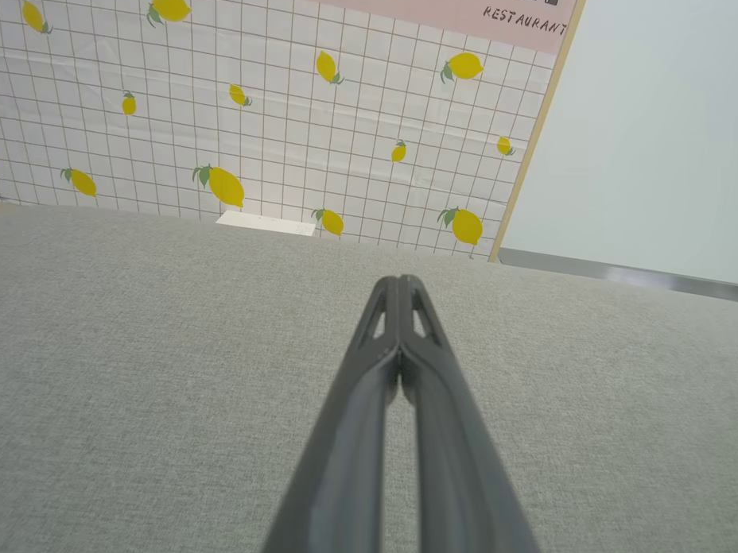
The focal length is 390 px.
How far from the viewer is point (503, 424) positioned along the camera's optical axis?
247mm

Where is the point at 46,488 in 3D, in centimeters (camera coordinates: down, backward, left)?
(9.9, -18.1, 15.1)

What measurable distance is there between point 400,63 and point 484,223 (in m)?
0.410

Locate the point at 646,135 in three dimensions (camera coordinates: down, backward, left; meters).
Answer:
(-0.370, -0.952, -0.725)

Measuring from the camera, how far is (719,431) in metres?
0.269

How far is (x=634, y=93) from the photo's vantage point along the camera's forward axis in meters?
0.898

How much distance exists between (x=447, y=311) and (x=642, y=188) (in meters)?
1.019

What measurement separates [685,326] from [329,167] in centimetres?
70.9

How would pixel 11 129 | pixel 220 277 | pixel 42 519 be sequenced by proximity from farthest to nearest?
1. pixel 11 129
2. pixel 220 277
3. pixel 42 519

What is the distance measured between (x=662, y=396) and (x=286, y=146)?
31.15 inches

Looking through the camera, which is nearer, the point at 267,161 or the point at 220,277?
the point at 220,277

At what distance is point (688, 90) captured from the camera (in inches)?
35.13

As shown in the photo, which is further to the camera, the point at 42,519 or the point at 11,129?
the point at 11,129

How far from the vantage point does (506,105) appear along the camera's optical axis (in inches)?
31.10

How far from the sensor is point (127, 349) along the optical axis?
0.256 m

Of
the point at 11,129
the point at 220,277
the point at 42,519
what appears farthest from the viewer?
the point at 11,129

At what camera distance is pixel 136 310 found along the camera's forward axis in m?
0.288

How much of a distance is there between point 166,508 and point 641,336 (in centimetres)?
40.3

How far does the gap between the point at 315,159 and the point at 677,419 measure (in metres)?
0.778

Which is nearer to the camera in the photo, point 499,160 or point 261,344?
point 261,344

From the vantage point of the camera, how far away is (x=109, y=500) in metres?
0.182

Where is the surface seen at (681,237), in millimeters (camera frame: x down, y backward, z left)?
(-117, -1116, -954)

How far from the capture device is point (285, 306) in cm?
31.5
